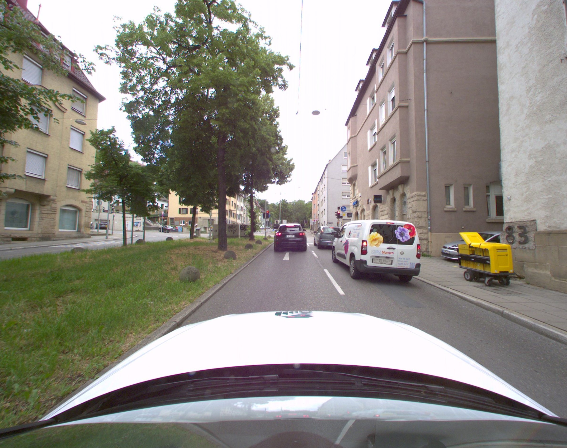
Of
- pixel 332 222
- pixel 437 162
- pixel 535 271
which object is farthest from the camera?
pixel 332 222

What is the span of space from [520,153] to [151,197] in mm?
14082

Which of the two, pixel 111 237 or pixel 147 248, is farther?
pixel 111 237

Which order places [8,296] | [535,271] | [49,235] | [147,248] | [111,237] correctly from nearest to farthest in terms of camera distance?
1. [8,296]
2. [535,271]
3. [147,248]
4. [49,235]
5. [111,237]

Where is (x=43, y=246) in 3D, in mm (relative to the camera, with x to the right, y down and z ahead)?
(-15228, 1407, 15116)

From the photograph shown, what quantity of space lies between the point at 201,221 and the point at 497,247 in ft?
185

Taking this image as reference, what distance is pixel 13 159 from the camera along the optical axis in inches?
242

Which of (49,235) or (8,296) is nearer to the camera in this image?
(8,296)

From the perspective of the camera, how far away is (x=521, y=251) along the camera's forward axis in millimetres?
6329

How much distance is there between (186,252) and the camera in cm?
965

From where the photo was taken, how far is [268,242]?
1884 centimetres

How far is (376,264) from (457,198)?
9096 mm

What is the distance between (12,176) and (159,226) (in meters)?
50.1

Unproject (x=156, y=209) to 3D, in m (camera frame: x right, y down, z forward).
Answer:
(-6.47, -0.72, 11.97)

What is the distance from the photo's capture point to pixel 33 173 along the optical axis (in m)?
16.3

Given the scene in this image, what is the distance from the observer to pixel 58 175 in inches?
699

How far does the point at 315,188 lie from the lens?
6834cm

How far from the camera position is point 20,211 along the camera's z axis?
16.7 metres

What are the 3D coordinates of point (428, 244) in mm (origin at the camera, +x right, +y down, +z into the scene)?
(7556, 1047, 11774)

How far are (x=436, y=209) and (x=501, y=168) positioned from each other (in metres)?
5.19

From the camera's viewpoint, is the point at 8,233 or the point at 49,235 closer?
the point at 8,233

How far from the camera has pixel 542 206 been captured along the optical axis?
19.1 feet

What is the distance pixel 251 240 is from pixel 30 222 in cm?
1557
